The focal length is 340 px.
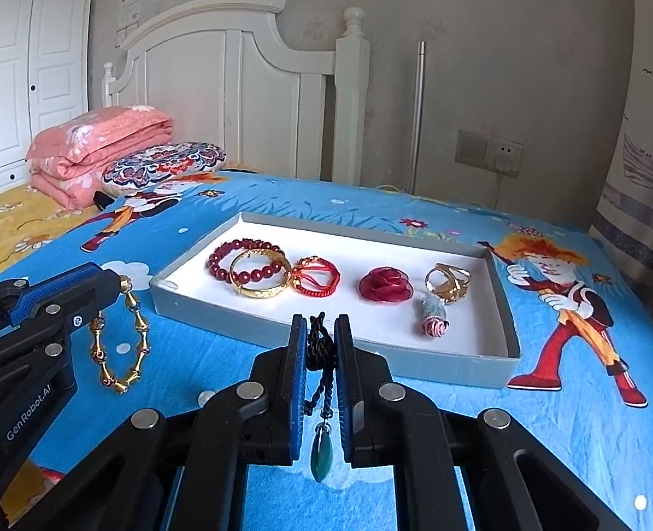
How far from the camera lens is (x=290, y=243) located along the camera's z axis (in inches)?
14.61

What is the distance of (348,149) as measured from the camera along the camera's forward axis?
0.879 m

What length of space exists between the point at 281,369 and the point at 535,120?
2.833 ft

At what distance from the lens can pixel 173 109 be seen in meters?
1.180

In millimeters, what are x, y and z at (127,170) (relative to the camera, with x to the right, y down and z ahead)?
(-522, -241, 748)

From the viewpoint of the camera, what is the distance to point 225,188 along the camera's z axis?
0.550m

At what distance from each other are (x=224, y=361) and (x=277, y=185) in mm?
392

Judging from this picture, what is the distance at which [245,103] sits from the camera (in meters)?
1.001

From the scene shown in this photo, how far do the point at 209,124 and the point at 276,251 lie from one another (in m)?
0.992

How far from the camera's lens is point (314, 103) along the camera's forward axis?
0.888 m

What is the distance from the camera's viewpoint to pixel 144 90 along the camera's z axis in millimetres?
1237

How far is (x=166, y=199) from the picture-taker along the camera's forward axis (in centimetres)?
50.3

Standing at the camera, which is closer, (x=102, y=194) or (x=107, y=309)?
(x=107, y=309)

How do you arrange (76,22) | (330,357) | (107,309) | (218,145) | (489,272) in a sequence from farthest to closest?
(76,22)
(218,145)
(489,272)
(107,309)
(330,357)

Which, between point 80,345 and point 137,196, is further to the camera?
point 137,196

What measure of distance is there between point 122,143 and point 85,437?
46.65 inches

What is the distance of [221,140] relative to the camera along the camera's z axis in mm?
1115

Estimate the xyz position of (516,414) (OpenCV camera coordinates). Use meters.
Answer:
(0.132, 0.105, 0.192)

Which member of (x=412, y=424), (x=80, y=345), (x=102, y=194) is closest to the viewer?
(x=412, y=424)

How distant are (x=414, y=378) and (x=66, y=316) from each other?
0.214 m

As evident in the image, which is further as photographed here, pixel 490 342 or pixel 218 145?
pixel 218 145

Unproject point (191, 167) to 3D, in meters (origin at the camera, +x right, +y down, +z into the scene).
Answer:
(-0.344, -0.247, 0.785)

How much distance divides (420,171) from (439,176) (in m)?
0.054
